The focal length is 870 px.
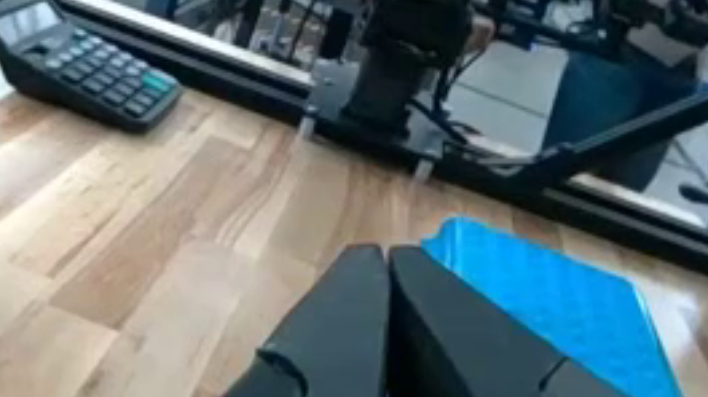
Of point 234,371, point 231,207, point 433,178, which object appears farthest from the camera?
point 433,178

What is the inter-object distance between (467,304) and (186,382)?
0.337 m

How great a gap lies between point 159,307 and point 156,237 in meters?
0.073

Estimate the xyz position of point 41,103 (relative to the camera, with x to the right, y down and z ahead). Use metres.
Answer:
(-0.232, -0.071, 0.632)

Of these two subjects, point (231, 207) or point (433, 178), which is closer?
point (231, 207)

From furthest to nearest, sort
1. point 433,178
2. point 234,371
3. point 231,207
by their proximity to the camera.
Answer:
point 433,178 → point 231,207 → point 234,371

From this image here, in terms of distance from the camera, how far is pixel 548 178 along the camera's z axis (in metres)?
0.783

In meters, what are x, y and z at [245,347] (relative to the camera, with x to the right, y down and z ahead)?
(-0.056, 0.075, 0.446)

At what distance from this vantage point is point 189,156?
2.097ft

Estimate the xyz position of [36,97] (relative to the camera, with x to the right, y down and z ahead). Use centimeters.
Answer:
(-23.9, -7.5, 63.8)

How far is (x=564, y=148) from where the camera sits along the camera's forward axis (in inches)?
30.55

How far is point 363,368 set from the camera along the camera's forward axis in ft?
0.241

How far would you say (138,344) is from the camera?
0.416 metres

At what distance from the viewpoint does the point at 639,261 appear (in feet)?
2.508

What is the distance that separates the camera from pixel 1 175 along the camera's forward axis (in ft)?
1.686

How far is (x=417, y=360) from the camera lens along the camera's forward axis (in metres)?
0.086

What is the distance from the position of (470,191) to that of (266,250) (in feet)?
0.929

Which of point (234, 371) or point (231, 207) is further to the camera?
point (231, 207)

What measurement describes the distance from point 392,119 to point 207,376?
40.4cm

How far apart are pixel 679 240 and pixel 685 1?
23.6cm

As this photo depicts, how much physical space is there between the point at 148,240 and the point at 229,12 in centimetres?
218.2

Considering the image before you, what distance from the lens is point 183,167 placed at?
620 millimetres

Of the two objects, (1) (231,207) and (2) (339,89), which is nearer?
(1) (231,207)
